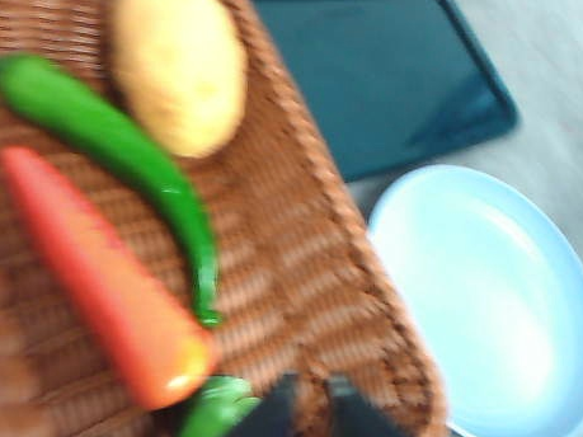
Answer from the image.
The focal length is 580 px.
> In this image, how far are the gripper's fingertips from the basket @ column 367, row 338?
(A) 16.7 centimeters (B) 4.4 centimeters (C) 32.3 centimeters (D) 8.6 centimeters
A
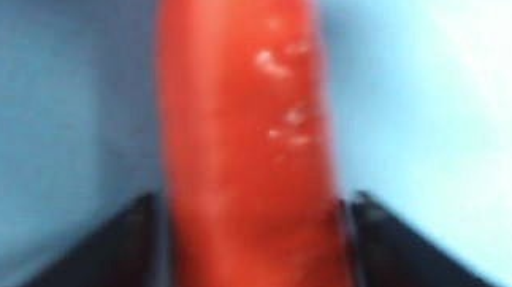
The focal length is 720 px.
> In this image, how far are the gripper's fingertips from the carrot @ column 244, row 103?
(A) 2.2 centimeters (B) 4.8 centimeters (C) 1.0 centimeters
A
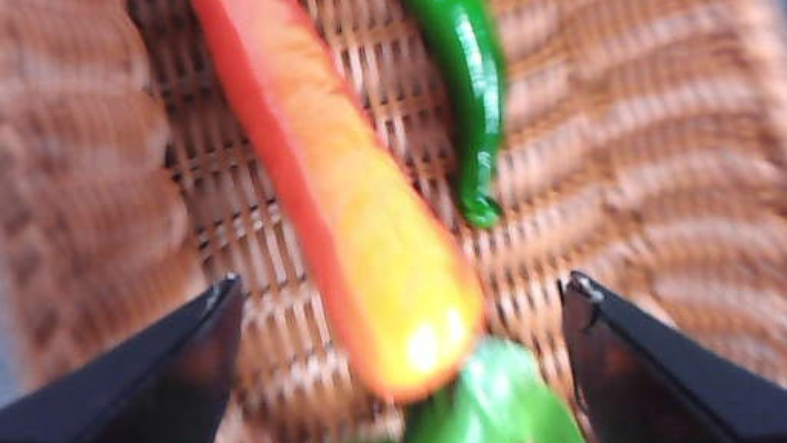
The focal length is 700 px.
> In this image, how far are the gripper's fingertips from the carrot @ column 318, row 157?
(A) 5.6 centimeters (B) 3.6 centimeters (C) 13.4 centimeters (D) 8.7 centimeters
A
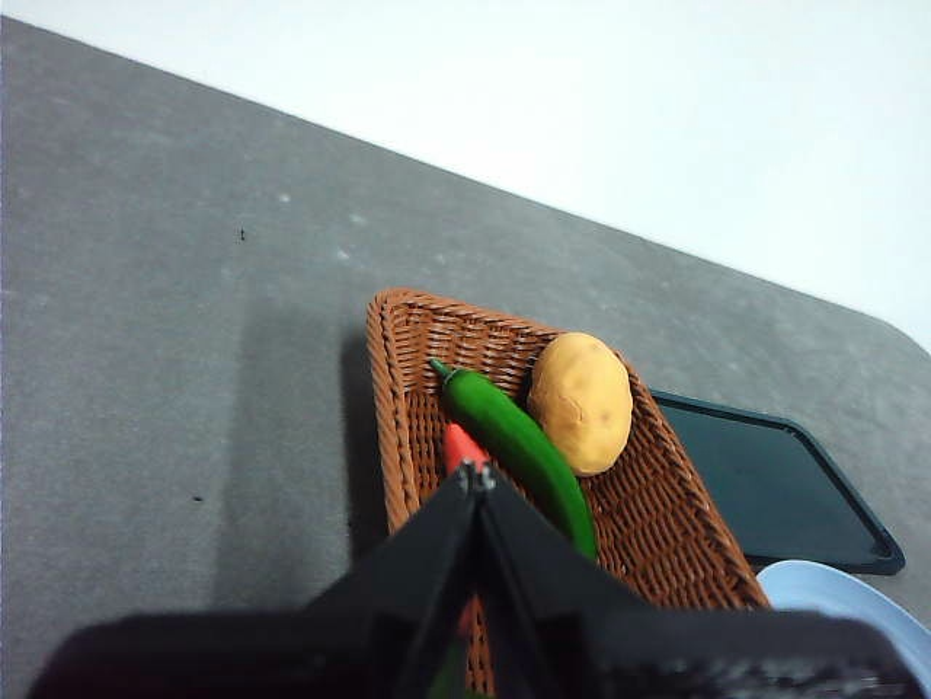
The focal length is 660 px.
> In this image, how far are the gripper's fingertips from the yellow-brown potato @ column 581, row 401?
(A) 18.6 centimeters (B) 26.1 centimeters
B
